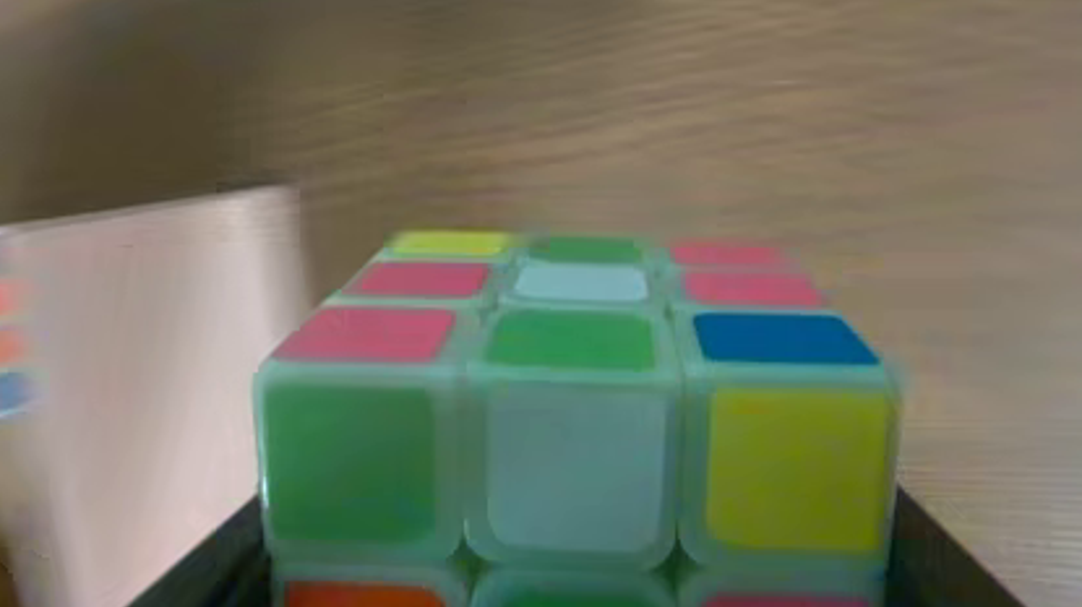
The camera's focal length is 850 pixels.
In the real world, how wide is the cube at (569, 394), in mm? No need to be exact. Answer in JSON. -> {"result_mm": 17}
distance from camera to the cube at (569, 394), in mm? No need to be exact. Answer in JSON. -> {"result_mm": 70}
